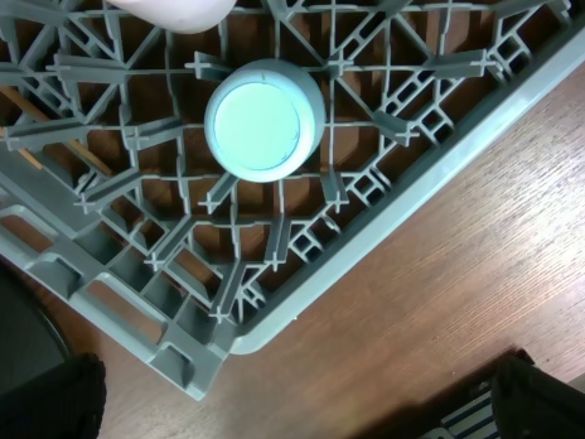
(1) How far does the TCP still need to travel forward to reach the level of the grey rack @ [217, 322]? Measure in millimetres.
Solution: Around 206 mm
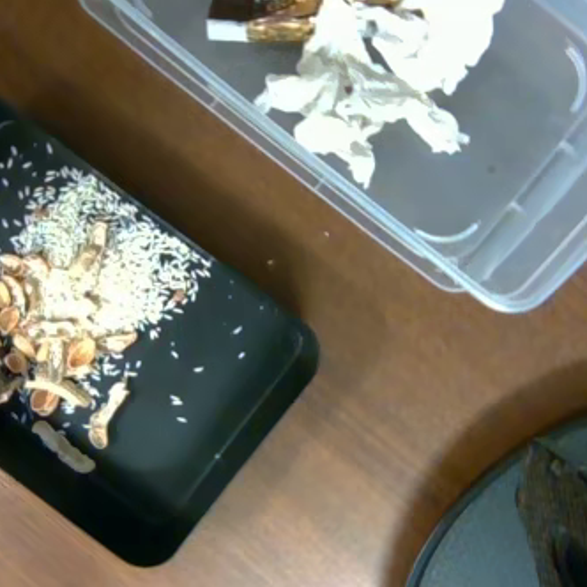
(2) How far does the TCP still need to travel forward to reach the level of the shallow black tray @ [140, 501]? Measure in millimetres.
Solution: Around 209 mm
